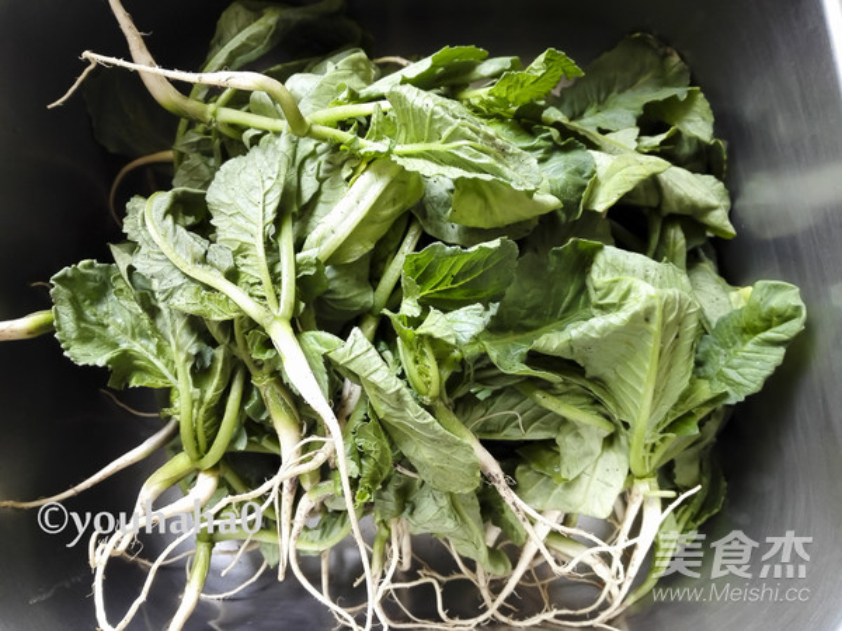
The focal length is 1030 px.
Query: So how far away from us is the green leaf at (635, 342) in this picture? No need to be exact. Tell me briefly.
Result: The green leaf at (635, 342) appears at a camera distance of 46 cm.
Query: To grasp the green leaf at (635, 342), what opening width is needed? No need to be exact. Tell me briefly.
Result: The true width of the green leaf at (635, 342) is 7 cm.
